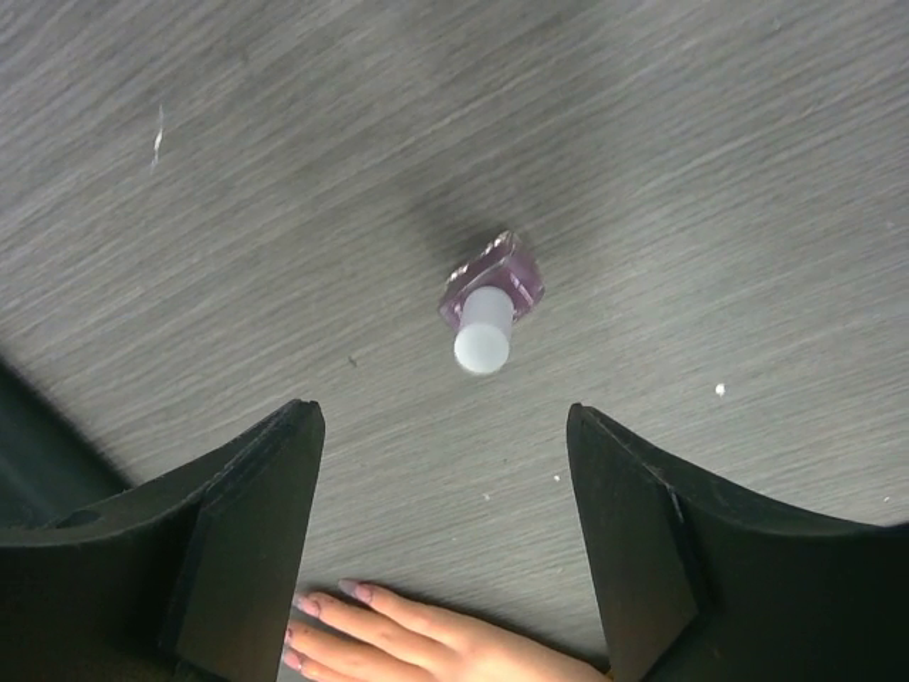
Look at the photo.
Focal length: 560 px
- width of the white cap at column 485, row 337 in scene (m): 0.014
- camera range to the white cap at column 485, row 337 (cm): 15.4
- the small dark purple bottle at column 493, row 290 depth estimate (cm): 17.5
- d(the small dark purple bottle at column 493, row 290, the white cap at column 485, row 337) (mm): 27
